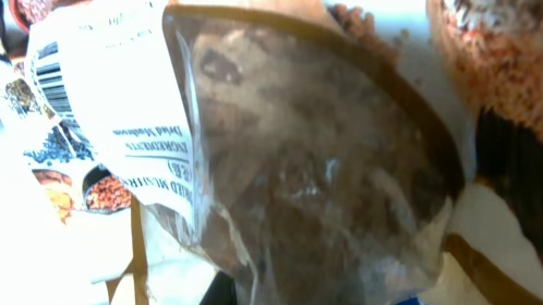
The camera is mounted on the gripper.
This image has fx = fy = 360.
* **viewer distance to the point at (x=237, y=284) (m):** 0.069
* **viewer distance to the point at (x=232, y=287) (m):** 0.069
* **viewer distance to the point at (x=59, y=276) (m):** 0.586
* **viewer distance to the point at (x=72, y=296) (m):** 0.621
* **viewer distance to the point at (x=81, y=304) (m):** 0.637
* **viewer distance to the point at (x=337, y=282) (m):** 0.067
